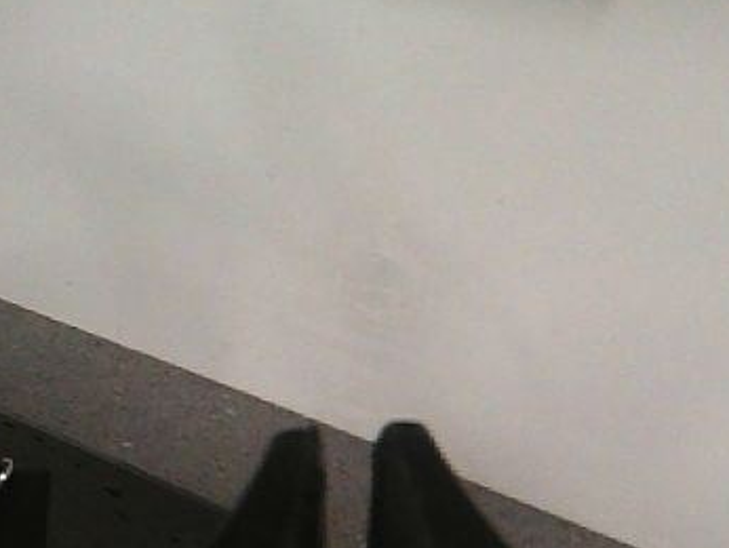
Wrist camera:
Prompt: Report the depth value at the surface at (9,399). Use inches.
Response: 21.1 in

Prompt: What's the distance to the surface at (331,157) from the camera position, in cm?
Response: 51.1 cm

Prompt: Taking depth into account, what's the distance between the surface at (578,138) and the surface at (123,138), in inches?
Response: 10.2 in

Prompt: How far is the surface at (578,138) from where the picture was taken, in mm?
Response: 449 mm

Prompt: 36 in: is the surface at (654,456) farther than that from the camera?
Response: No

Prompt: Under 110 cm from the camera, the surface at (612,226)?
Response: Yes

